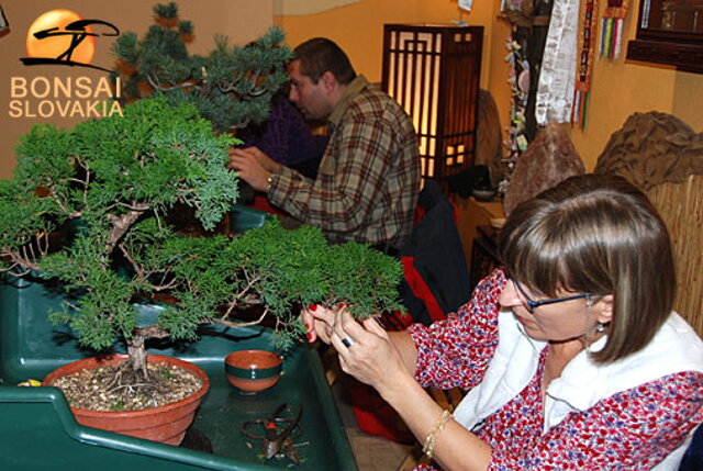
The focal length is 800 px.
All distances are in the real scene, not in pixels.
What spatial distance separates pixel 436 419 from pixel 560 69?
2.21m

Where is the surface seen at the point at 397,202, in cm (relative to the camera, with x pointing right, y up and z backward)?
(19, 13, -326)

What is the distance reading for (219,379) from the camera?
1.80 m

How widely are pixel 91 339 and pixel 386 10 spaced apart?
4.52m

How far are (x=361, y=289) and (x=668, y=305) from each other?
0.52m

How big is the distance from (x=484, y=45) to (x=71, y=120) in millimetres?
2843

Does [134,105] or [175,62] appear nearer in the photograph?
[134,105]

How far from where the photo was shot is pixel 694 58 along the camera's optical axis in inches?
86.7

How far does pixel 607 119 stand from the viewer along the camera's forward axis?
3.09m

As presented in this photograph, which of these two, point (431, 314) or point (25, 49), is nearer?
point (431, 314)

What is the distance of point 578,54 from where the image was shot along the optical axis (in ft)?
10.8

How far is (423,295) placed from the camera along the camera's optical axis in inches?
97.1

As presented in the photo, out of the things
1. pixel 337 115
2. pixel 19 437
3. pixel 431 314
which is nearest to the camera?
pixel 19 437

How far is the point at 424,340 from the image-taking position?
70.2 inches

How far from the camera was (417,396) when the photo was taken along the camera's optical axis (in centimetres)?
146

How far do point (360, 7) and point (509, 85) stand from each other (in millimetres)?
1112

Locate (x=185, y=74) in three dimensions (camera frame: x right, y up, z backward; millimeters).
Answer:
(-518, 503, -2496)

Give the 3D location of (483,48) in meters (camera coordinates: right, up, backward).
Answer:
(0.92, 1.30, -5.57)

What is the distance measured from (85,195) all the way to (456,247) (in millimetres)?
1456

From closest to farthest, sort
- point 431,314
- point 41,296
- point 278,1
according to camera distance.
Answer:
1. point 41,296
2. point 431,314
3. point 278,1

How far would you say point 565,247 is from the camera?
1334 mm

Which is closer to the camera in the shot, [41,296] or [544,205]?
[544,205]

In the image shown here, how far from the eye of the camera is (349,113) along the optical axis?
3.18m
